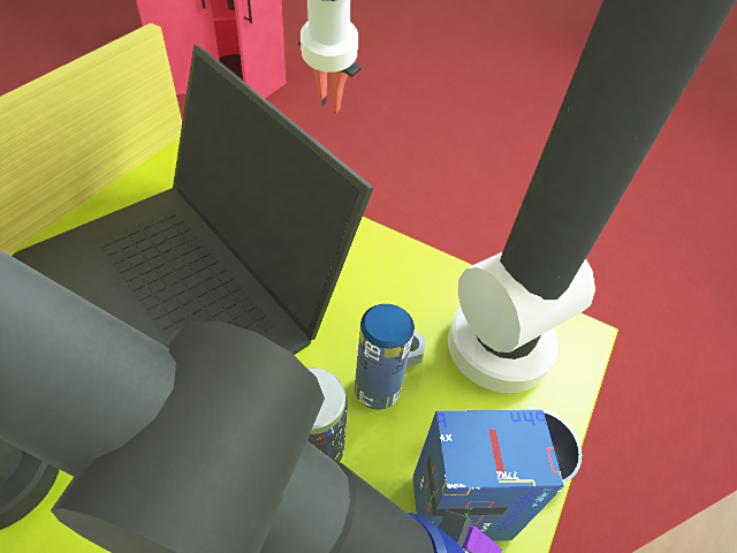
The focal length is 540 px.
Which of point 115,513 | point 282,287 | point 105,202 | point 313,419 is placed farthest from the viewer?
point 105,202

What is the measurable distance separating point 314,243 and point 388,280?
162 millimetres

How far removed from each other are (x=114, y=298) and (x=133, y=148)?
0.286m

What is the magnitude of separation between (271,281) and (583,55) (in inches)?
17.21

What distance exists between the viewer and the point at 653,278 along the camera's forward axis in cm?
177.8

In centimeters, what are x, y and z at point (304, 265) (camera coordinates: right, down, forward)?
(-7.4, -1.3, 62.6)

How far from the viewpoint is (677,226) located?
6.418 ft

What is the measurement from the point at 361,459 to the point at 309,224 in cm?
26.2

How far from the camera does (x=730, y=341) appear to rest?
1.627 meters

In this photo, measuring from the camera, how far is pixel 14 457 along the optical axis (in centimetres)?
50.1

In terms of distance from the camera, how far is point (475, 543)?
1.177 ft

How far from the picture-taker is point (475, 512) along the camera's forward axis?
1.482ft

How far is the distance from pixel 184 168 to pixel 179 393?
2.000 feet

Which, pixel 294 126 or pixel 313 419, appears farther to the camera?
pixel 294 126

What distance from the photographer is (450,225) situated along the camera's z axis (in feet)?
6.165

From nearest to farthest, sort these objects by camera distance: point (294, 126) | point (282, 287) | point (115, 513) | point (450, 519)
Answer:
point (115, 513), point (450, 519), point (294, 126), point (282, 287)

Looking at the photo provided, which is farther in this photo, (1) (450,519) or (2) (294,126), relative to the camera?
(2) (294,126)

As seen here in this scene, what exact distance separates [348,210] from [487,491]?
29.6cm

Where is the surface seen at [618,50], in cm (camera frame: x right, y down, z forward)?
(16.4, -14.8, 35.1)

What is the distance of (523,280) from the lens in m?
0.526

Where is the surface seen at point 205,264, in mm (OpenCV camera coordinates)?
(-217, -16, 715)

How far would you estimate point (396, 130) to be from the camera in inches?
87.77
